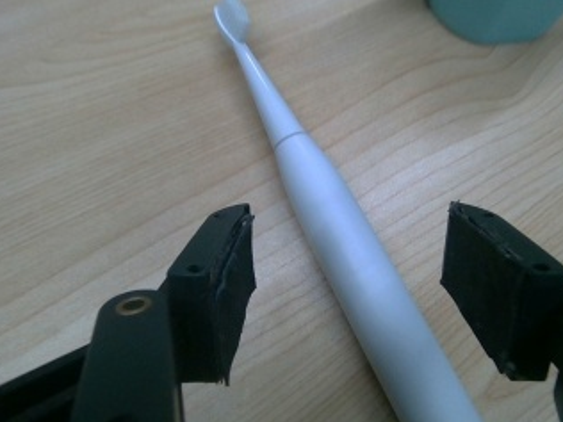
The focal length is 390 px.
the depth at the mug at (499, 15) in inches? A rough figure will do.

7 inches.

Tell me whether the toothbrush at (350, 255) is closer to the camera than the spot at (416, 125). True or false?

True.

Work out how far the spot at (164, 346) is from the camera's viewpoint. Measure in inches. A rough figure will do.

2 inches.

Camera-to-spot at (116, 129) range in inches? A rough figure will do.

7 inches.

